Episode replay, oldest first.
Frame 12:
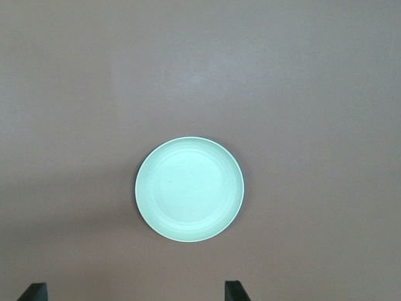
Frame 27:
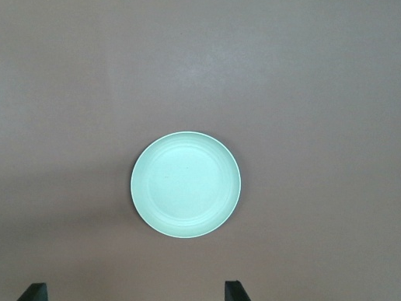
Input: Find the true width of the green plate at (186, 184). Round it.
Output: Approx. 23 cm
